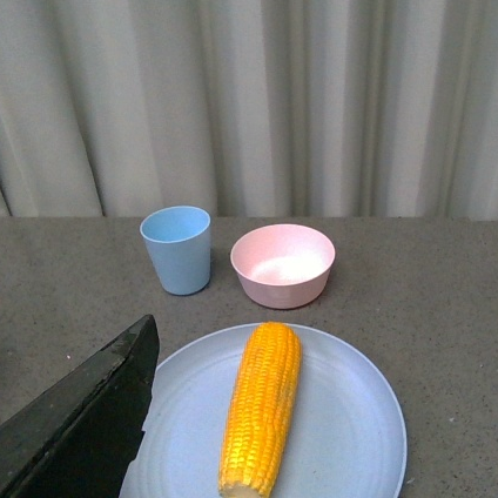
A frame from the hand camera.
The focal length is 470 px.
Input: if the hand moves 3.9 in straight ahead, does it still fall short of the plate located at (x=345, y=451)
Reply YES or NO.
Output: YES.
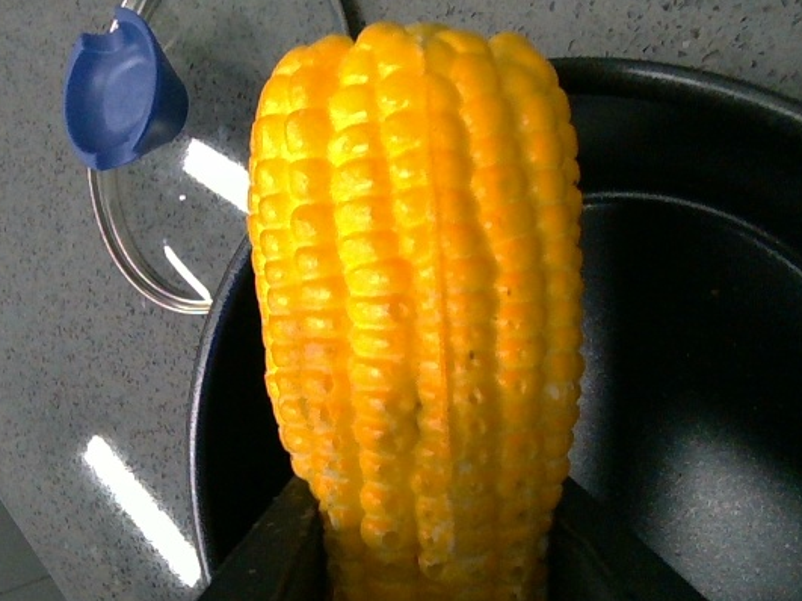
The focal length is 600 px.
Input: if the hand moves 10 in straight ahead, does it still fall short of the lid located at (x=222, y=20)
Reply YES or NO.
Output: NO.
